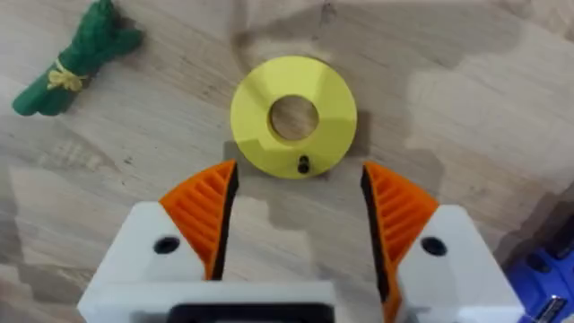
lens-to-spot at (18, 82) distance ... 25 centimetres.
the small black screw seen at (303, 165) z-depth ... 24 centimetres.
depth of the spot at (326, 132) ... 23 centimetres.
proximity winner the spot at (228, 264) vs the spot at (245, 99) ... The spot at (245, 99).
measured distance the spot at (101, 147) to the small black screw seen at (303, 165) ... 17 centimetres.
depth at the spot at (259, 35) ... 23 centimetres.
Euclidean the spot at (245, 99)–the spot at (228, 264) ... 15 centimetres.
